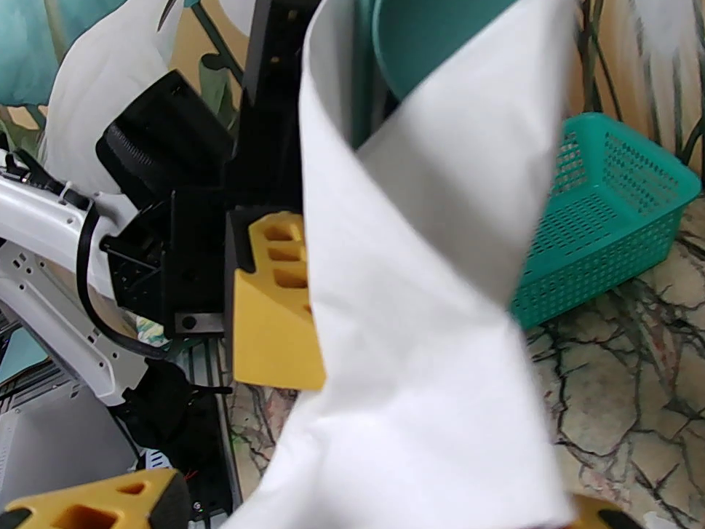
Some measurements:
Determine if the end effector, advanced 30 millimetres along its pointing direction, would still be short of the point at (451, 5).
yes
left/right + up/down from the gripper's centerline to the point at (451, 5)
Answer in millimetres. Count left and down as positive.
-25, -81
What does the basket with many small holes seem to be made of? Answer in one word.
Plastic
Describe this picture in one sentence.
A twisted piece of white material fills the middle of the view, with a robot arm and yellow gripper parts on the left and a green basket on a marble-patterned surface to the right.
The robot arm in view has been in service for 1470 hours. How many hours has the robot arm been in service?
The robot arm has been in service for 1470 hours.
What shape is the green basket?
Roughly rectangular, with rounded corners
